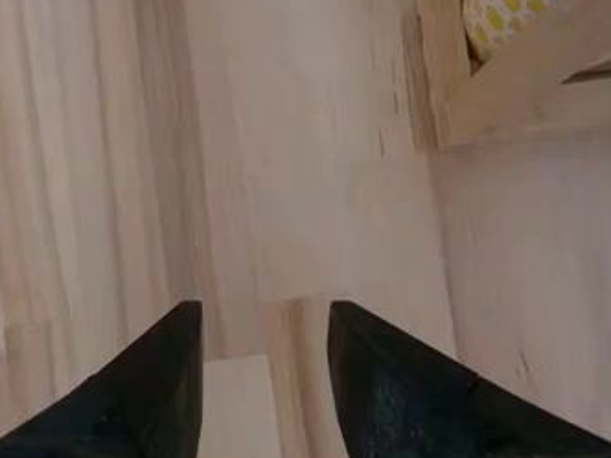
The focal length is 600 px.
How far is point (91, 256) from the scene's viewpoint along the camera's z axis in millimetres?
304

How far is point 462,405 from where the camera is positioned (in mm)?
70

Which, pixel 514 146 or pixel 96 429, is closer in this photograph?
pixel 96 429

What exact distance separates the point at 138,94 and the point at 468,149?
0.174 metres

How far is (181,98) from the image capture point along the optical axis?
0.312 metres

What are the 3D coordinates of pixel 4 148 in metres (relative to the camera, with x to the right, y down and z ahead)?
(-0.165, -0.045, 0.307)

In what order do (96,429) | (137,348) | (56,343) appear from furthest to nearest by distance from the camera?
1. (56,343)
2. (137,348)
3. (96,429)

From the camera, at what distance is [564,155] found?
0.317 meters

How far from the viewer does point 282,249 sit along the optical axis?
1.013 ft

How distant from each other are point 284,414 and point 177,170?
13.8 centimetres

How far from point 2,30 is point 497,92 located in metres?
0.258

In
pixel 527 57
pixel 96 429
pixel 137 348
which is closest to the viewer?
pixel 96 429

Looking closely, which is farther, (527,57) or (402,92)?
(402,92)

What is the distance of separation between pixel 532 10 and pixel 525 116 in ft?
0.202

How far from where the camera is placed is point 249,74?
31.5 cm

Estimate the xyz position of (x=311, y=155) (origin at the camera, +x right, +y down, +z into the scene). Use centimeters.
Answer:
(0.2, -3.8, 31.3)

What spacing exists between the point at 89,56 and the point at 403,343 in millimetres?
281

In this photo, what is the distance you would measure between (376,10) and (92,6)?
0.153m

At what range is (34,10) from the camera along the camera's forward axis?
0.313 m

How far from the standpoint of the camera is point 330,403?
0.998 feet

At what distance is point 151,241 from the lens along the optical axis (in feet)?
1.005

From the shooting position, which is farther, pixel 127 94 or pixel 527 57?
pixel 127 94

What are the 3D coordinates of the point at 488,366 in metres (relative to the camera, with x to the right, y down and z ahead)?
(0.089, 0.068, 0.309)
